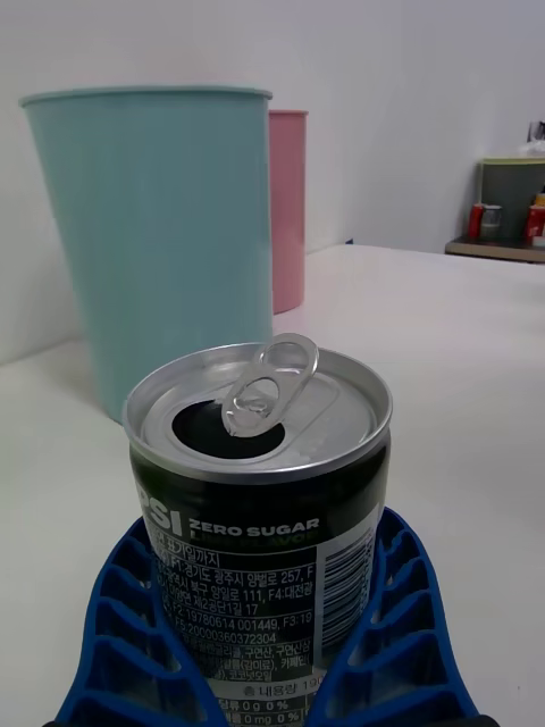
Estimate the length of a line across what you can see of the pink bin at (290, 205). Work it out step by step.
Real size ≈ 22.1 cm
Edge pixels: (288, 110), (288, 310)
Size in the image = 310 − 110 = 200 px
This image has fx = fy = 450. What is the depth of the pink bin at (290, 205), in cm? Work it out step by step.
Depth = focal length × real size ÷ size in the image = 450 × 22.1 ÷ 200 = 49.7 cm
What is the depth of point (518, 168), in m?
1.365
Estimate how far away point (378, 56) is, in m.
0.850
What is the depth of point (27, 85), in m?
0.414
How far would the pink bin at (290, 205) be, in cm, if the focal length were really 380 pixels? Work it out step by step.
Depth = focal length × real size ÷ size in the image = 380 × 22.1 ÷ 200 = 42.0 cm
